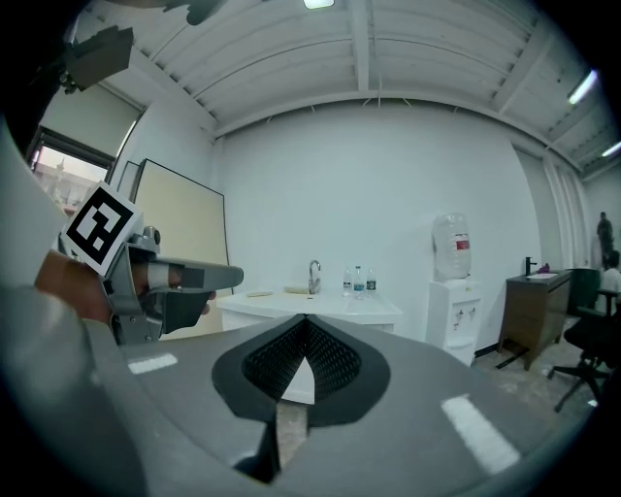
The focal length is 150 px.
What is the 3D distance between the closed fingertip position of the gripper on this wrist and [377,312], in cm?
63.8

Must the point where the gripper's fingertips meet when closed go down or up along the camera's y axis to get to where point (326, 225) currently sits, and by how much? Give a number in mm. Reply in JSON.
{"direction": "up", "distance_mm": 220}

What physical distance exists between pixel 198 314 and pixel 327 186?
1.251 meters

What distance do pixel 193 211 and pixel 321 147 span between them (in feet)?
4.378

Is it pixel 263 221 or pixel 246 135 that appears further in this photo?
pixel 246 135

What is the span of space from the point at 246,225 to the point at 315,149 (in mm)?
1014

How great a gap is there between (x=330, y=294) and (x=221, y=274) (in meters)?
1.017

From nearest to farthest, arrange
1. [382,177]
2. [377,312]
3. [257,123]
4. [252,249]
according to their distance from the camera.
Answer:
[377,312] < [382,177] < [252,249] < [257,123]

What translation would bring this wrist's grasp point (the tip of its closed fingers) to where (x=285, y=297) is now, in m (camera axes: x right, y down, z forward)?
(-0.165, 0.305, 0.875)

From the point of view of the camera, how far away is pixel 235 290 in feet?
4.391

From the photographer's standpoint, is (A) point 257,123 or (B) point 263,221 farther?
(A) point 257,123

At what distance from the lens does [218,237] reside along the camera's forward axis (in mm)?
1337

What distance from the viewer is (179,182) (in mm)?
963

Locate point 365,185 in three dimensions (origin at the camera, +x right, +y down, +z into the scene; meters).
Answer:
(0.457, -0.503, 1.132)

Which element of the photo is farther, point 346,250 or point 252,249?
point 252,249

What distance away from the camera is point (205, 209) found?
122.4cm

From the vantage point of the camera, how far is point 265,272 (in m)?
1.273

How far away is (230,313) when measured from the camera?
771 millimetres

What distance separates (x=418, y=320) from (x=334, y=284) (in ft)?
2.448

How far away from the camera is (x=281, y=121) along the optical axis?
143.5cm

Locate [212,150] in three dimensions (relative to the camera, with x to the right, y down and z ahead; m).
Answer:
(-1.350, -1.307, 1.580)

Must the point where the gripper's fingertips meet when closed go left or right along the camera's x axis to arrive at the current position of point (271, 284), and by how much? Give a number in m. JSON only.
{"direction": "left", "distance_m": 0.340}

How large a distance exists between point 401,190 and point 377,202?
23.2cm

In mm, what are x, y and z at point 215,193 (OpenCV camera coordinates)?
(-1023, -568, 1378)

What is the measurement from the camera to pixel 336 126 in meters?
1.255

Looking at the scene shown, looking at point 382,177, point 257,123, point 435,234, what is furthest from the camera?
point 257,123

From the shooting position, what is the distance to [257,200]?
1.374 metres
